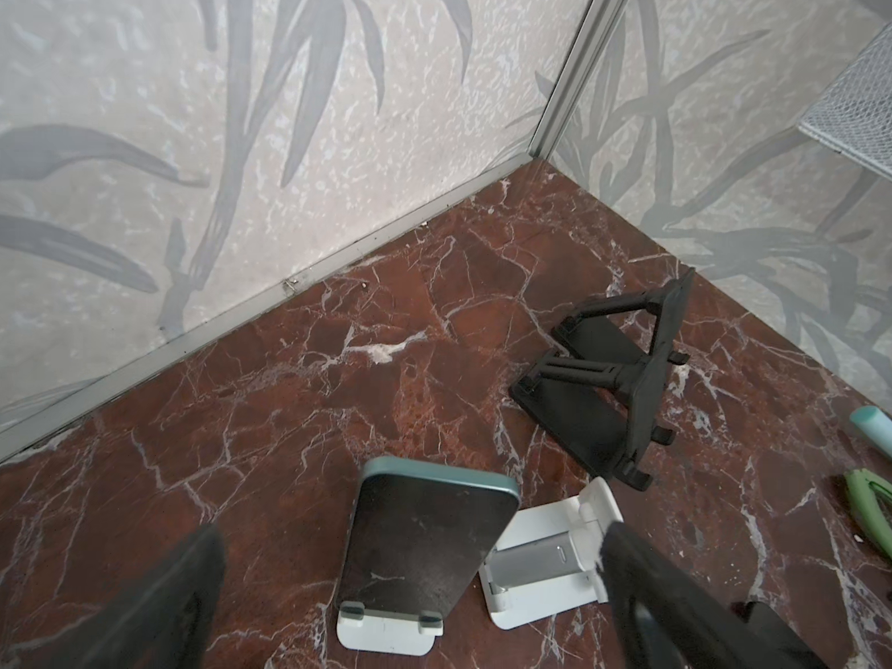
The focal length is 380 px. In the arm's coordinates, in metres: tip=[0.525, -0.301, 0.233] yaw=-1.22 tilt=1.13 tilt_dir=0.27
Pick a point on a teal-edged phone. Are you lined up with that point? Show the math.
Teal-edged phone: at (420, 570)
Where the gripper would land if lowered vertically: (368, 595)
Offset right in the picture ≈ 0.024 m
Offset up in the picture ≈ 0.008 m
Picture right, in the arm's axes = (cos(yaw), sin(yaw)) = (cos(-1.22), sin(-1.22)) = (0.344, -0.939)
Picture up, in the arm's axes = (-sin(yaw), cos(yaw)) = (0.939, 0.344)
Move = offset right × picture right + offset up × picture up = 0.024 × (0.344, -0.939) + 0.008 × (0.939, 0.344) = (0.016, -0.020) m
Goal = tip + move = (0.525, -0.301) + (0.016, -0.020) = (0.541, -0.321) m
Length of the move = √(0.016² + (-0.020)²) = 0.026 m
Lined up (within 0.02 m)? 0.026 ≥ 0.02, so no
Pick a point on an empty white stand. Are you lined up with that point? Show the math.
Empty white stand: at (536, 570)
Where the gripper would land if lowered vertically: (368, 595)
Offset right in the picture ≈ 0.109 m
Offset up in the picture ≈ 0.013 m
Picture right, in the arm's axes = (cos(yaw), sin(yaw)) = (cos(-1.22), sin(-1.22)) = (0.344, -0.939)
Picture up, in the arm's axes = (-sin(yaw), cos(yaw)) = (0.939, 0.344)
Move = offset right × picture right + offset up × picture up = 0.109 × (0.344, -0.939) + 0.013 × (0.939, 0.344) = (0.050, -0.098) m
Goal = tip + move = (0.525, -0.301) + (0.050, -0.098) = (0.575, -0.399) m
Length of the move = √(0.050² + (-0.098)²) = 0.110 m
Lined up (within 0.02 m)? 0.110 ≥ 0.02, so no
